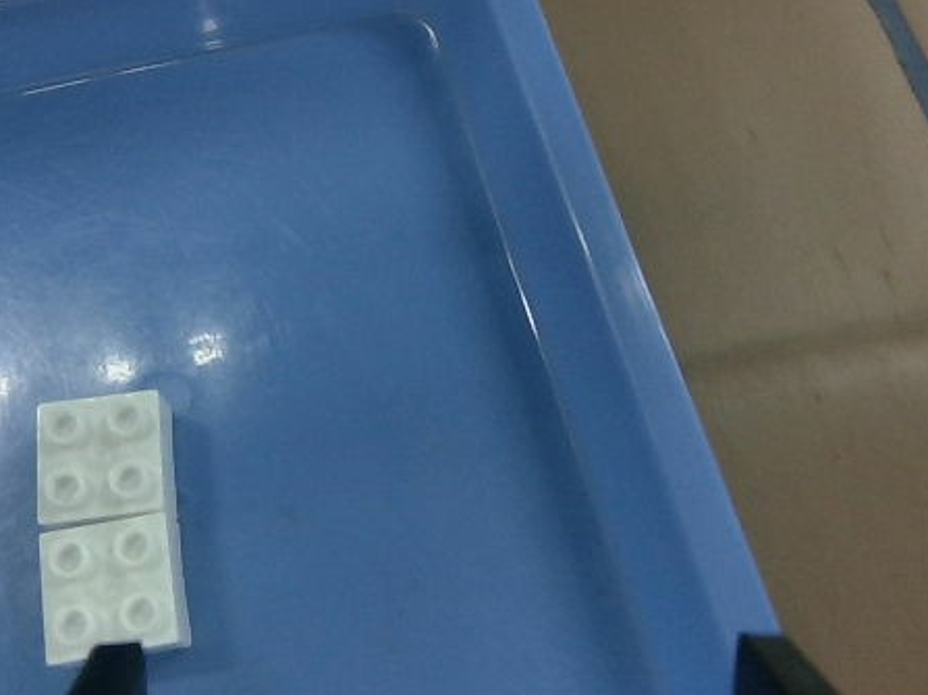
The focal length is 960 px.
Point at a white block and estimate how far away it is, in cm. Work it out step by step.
Position in the image: (113, 573)
Opposite edges: (43, 596), (181, 580)
Apparent size = sqrt((181 - 43)^2 + (596 - 580)^2) = 139 px
True size: about 3.8 cm
Depth = focal length * true size / apparent size = 960 * 3.8 / 139 = 26.2 cm
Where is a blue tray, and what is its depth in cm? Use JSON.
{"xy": [264, 169], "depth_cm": 33.4}
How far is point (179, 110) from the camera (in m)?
0.344
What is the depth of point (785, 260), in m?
0.312
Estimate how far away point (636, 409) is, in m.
0.262
